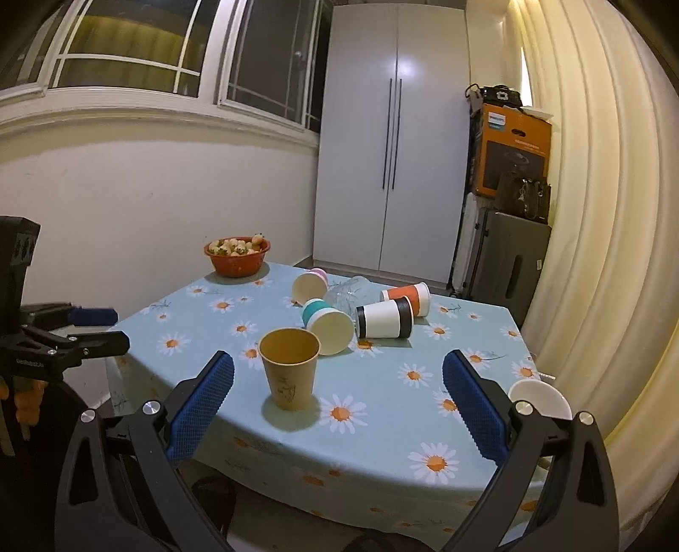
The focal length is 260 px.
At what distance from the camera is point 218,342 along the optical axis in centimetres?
40.1

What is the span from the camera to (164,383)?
0.299 meters

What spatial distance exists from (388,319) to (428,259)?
1410 mm

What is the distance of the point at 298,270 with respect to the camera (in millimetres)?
733

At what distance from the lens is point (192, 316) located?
46.3 cm

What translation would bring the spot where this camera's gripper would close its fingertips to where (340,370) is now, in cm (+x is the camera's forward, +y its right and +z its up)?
(24.4, 0.6, -9.4)

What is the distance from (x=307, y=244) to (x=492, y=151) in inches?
55.35

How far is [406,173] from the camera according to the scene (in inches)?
60.84

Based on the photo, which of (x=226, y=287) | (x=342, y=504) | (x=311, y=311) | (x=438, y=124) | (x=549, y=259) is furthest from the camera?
(x=438, y=124)

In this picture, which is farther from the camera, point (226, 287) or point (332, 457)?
point (226, 287)

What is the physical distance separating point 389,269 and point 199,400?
180.2 centimetres

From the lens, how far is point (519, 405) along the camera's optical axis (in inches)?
2.44

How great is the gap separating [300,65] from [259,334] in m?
1.681

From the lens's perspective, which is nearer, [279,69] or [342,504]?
[342,504]

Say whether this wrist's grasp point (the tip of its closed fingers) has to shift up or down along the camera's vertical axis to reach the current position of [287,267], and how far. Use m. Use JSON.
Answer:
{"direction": "up", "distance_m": 0.079}

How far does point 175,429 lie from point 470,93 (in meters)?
1.844

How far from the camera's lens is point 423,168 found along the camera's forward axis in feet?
4.921

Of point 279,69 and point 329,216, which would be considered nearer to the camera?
point 279,69

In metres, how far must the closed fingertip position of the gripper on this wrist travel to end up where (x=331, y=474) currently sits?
0.204

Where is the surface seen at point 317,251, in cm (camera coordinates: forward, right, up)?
(194.7, -14.3, 23.5)

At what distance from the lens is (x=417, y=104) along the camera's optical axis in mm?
1347

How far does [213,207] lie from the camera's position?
0.944 metres

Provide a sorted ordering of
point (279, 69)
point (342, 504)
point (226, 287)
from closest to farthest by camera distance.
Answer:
point (342, 504)
point (226, 287)
point (279, 69)

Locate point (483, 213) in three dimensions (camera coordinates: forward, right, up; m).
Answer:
(1.169, 0.769, 0.358)

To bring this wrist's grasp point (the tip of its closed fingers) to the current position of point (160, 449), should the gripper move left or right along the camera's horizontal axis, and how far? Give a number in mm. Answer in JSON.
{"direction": "left", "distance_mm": 49}

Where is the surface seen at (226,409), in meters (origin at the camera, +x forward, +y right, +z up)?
(0.277, -0.137, -0.159)

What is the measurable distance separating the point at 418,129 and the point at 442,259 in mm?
890
